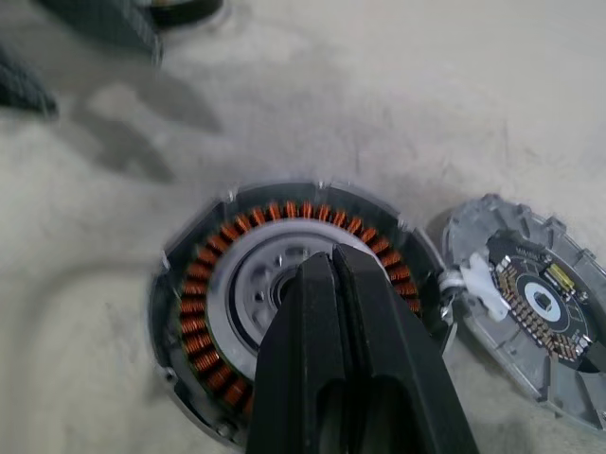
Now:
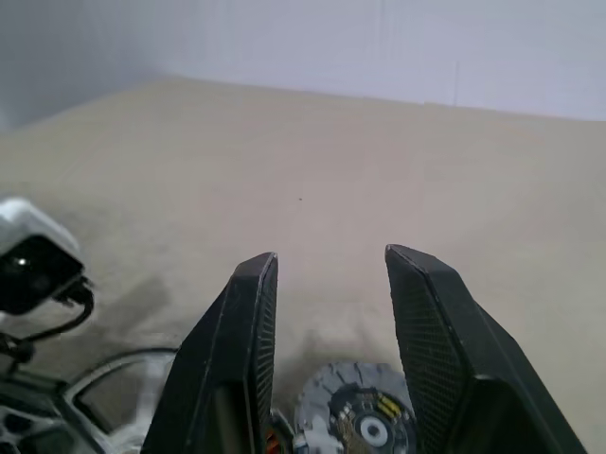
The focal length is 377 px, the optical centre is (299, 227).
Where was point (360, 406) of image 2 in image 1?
[521, 263]
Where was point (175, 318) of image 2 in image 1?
[251, 89]
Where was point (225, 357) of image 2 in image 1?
on the gripper
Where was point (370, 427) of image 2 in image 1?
[538, 294]
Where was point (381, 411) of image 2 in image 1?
[548, 280]
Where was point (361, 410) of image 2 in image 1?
[523, 269]
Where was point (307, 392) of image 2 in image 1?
[459, 219]
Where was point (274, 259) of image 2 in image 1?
on the gripper
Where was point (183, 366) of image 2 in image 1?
on the gripper
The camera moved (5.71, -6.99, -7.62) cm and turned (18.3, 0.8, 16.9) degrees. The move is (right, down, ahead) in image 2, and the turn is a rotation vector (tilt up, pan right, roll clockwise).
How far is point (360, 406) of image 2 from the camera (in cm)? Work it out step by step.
Same point in image 1: (521, 263)
Lens distortion: small
Without the rotation = (521, 263) rotated by (-18.3, -0.8, -16.9) degrees = (545, 318)
Parallax in x = 545 - 360 = 185 px
Pixels from centre = 545 - 299 = 246 px
Depth = (focal length · move right - pixels from centre · move ahead) / parallax = (377 · 5.71 - 246 · (-7.62)) / 185 = (2152.67 - (-1874.52)) / 185 = 4027.19 / 185 = 21.8 cm
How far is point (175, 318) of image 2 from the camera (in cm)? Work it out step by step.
Same point in image 1: (251, 89)
Lens distortion: small
Without the rotation = (251, 89) rotated by (-18.3, -0.8, -16.9) degrees = (229, 233)
Parallax in y = 233 - 318 = -85 px
Pixels from centre = 233 - 227 = 6 px
Depth = (focal length · move down - pixels from centre · move ahead) / parallax = (377 · (-6.99) - 6 · (-7.62)) / (-85) = (-2635.23 - (-45.72)) / (-85) = -2589.51 / (-85) = 30.5 cm
